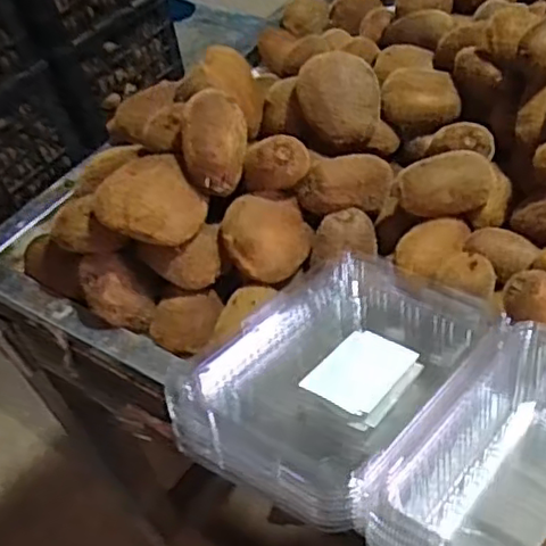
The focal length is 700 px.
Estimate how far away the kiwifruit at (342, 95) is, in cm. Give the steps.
Edges: (337, 50), (337, 152)
Real span ≈ 7.9 cm
Span in pixels = 152 - 50 = 102 px
Distance from the camera = focal length × real span / span in pixels = 700 × 7.9 / 102 = 54.2 cm
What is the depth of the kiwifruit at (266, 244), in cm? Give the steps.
Edges: (219, 236), (312, 236)
Real span ≈ 6.5 cm
Span in pixels = 312 - 219 = 93 px
Distance from the camera = focal length × real span / span in pixels = 700 × 6.5 / 93 = 48.9 cm
